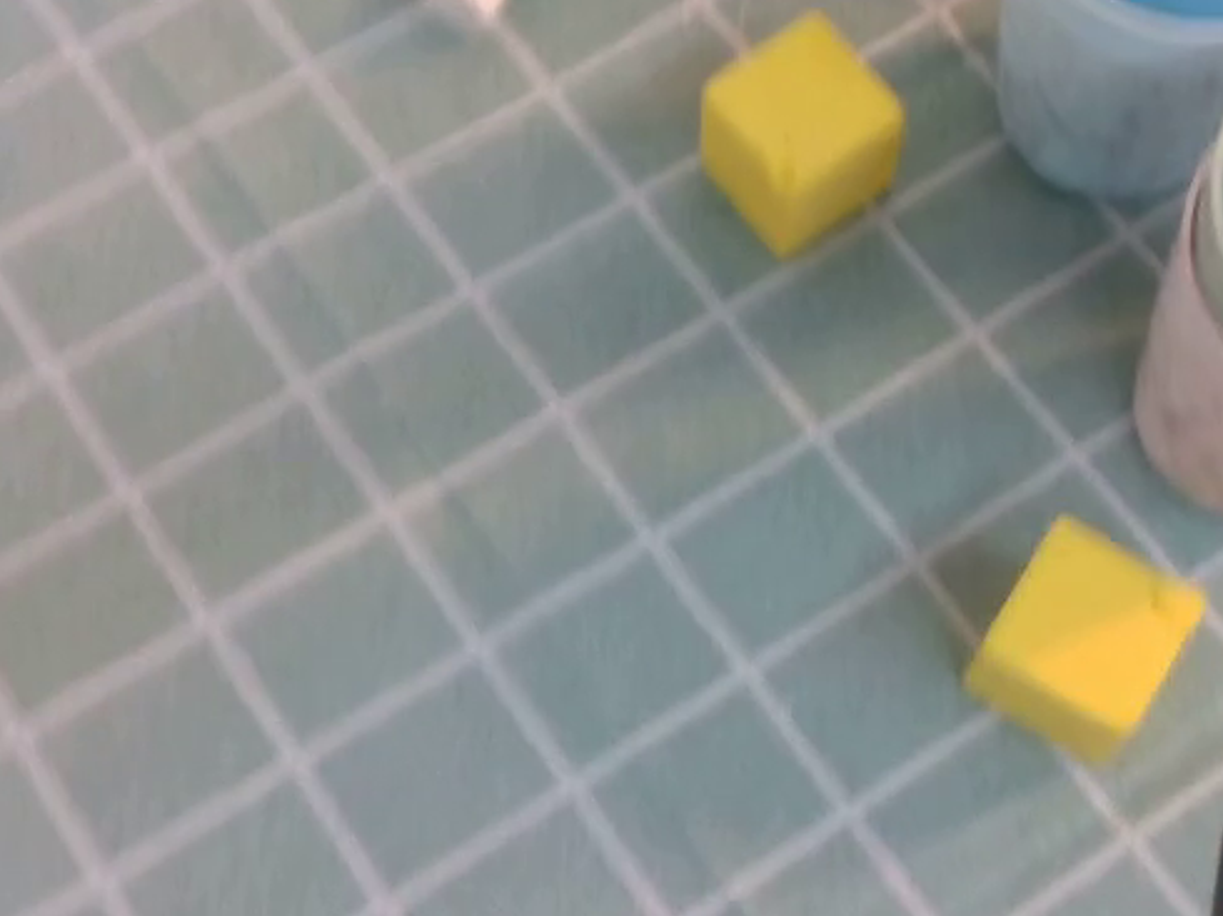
Across the image, toward the yellow cube at [804, 123], which way does the light blue cup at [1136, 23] need to go? Left or right? left
Is the measured width of the yellow cube at [804, 123] below 10 centimetres? Yes
